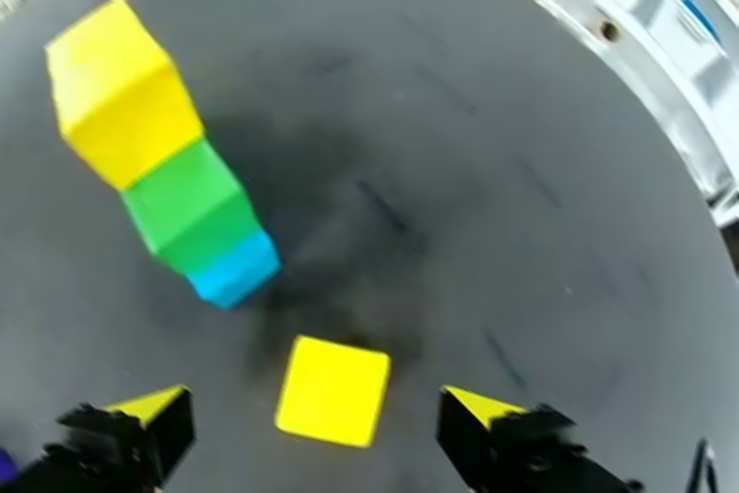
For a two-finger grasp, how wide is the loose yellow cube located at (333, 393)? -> I'd say 1.2 inches.
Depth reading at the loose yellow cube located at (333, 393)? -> Its depth is about 3.9 inches.
